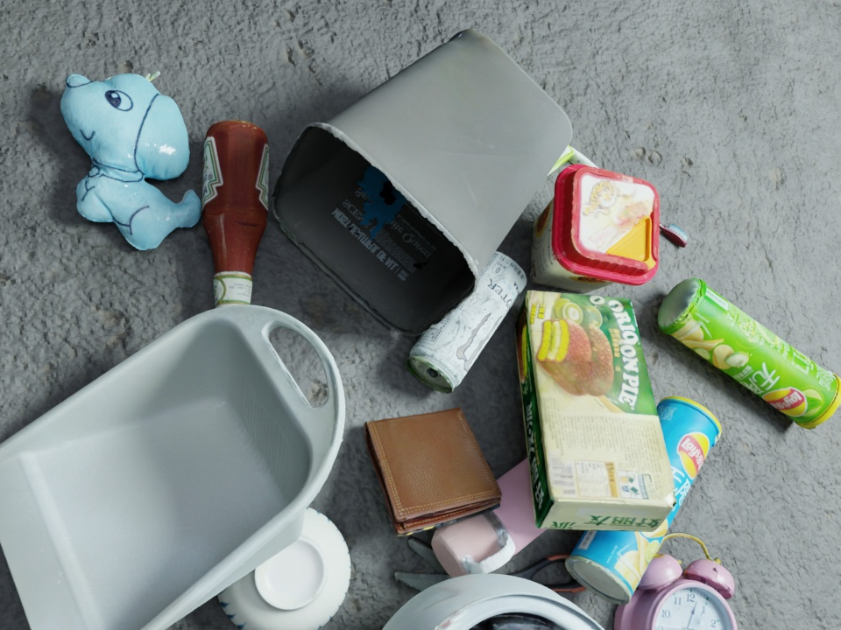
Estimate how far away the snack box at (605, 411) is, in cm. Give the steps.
Edge pixels: (579, 293), (605, 530)
Real span parallel to the image plane ≈ 22.7 cm
Span in the image = √((605 − 579)² + (530 − 293)²) = 238 px
Focal length ≈ 800 px
Depth = focal length × real span ÷ span in the image = 800 × 22.7 ÷ 238 = 76.3 cm
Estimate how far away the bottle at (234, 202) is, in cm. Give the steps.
Edge pixels: (234, 121), (234, 304)
Real span parallel to the image plane ≈ 17.1 cm
Span in the image = 304 − 121 = 183 px
Depth = focal length × real span ÷ span in the image = 800 × 17.1 ÷ 183 = 74.8 cm
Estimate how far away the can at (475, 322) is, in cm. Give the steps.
Edge pixels: (513, 259), (425, 383)
Real span parallel to the image plane ≈ 15.3 cm
Span in the image = √((513 − 425)² + (383 − 259)²) = 152 px
Depth = focal length × real span ÷ span in the image = 800 × 15.3 ÷ 152 = 80.5 cm
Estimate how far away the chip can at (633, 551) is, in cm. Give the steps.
Edge pixels: (701, 404), (591, 589)
Real span parallel to the image plane ≈ 21.6 cm
Span in the image = √((701 − 591)² + (589 − 404)²) = 215 px
Depth = focal length × real span ÷ span in the image = 800 × 21.6 ÷ 215 = 80.4 cm
